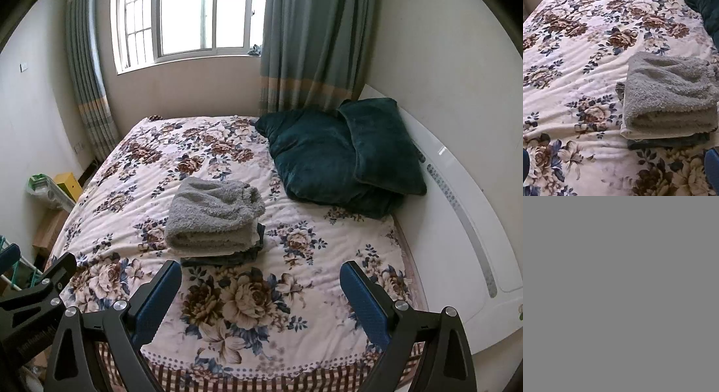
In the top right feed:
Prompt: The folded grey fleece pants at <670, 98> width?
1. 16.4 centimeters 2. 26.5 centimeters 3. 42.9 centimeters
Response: 2. 26.5 centimeters

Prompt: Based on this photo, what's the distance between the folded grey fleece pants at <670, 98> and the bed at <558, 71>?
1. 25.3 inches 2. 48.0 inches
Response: 1. 25.3 inches

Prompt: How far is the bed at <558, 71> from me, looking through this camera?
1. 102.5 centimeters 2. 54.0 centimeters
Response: 1. 102.5 centimeters

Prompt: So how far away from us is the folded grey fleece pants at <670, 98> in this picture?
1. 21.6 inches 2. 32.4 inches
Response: 1. 21.6 inches

